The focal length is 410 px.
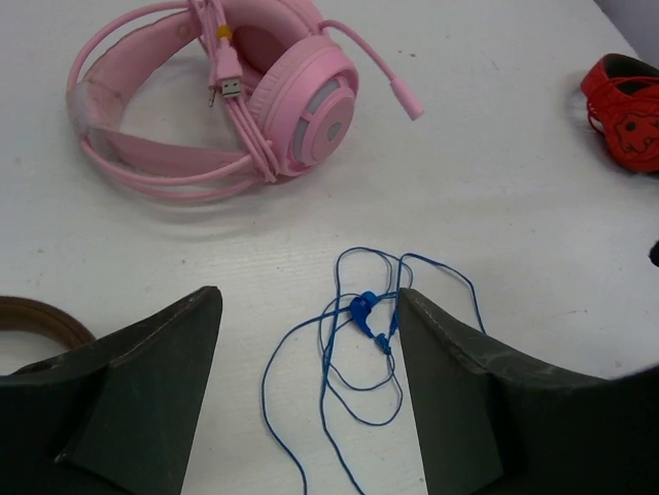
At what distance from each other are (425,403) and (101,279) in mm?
247

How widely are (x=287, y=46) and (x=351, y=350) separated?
236mm

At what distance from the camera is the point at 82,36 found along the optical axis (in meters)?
0.372

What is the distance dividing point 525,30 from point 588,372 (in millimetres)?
470

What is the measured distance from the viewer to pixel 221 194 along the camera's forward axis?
0.297m

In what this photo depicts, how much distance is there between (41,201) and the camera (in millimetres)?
291

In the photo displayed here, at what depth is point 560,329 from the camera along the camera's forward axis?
337mm

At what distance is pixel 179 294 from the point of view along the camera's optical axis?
28.2 cm

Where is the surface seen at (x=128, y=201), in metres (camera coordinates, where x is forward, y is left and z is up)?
(0.306, 0.147, 0.038)

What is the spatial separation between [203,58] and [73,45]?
4.48 inches

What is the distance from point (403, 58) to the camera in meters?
0.463

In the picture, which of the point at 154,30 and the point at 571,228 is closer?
the point at 154,30

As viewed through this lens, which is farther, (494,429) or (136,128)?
(136,128)

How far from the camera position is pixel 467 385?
7.4 centimetres

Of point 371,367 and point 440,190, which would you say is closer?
point 371,367

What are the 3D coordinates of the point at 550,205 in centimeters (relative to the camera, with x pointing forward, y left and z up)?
(40.3, -23.0, 4.6)

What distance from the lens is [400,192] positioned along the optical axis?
1.210 feet
